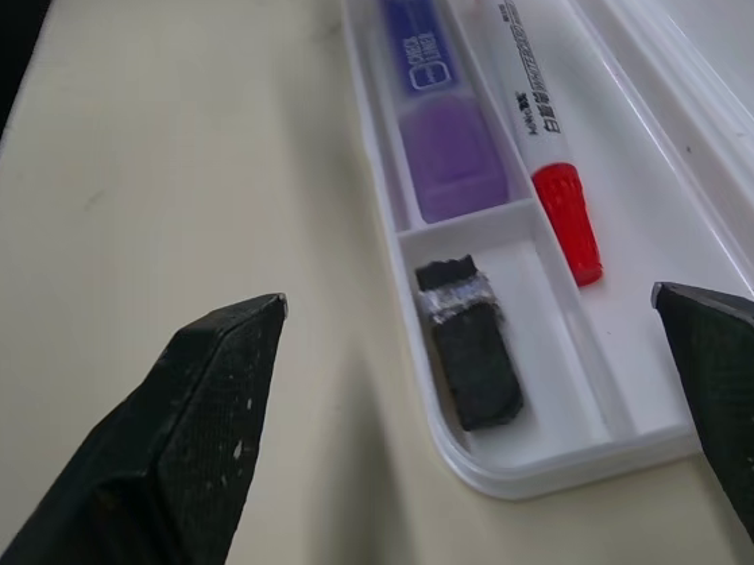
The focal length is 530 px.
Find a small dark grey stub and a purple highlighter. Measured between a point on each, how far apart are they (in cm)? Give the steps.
Small dark grey stub: at (470, 343), depth ≈ 13.0 cm
Purple highlighter: at (441, 132), depth ≈ 16.2 cm
Gap across the image ≈ 5.9 cm
Depth gap = 16.2 − 13.0 = 3.2 cm
Total distance = √(gap across the image² + depth gap²) = √(5.9² + 3.2²) = 6.7 cm
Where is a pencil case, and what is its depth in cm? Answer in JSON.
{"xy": [629, 374], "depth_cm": 12.6}
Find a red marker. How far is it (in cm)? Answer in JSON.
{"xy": [538, 117], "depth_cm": 16.0}
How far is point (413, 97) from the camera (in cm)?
17.1
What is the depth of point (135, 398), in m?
0.065
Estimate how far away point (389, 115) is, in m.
0.180
